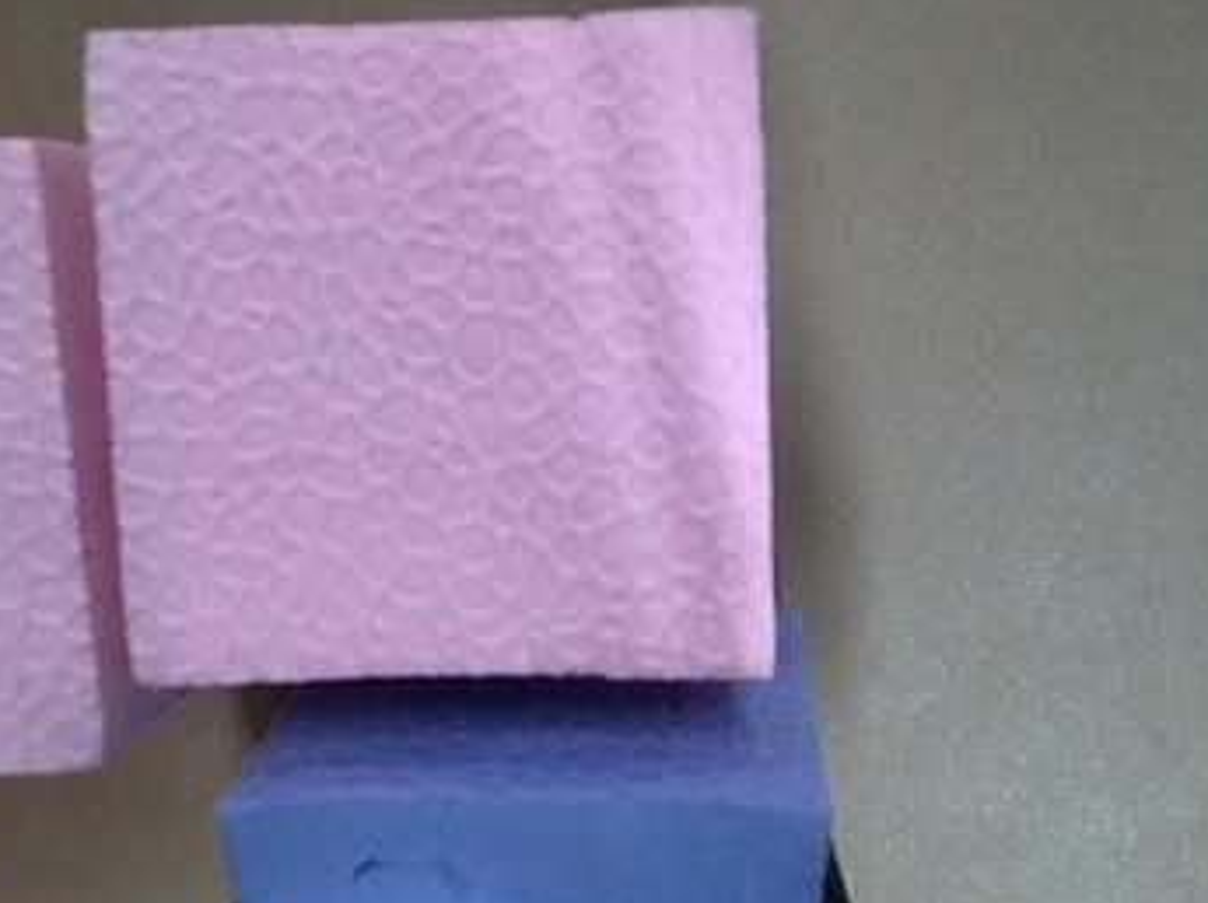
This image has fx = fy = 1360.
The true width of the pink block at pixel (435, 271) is 59 mm.
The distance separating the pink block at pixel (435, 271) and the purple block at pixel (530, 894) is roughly 57 mm.
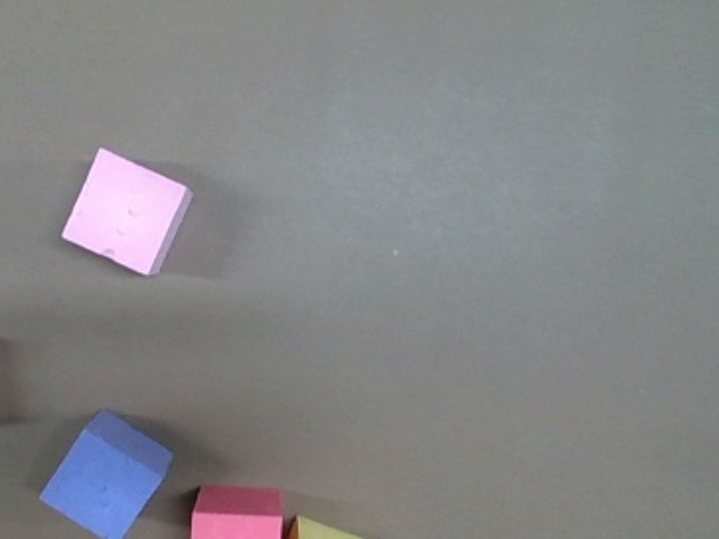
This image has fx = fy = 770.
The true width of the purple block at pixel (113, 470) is 60 mm.
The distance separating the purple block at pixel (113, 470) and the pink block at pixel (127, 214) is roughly 168 mm.
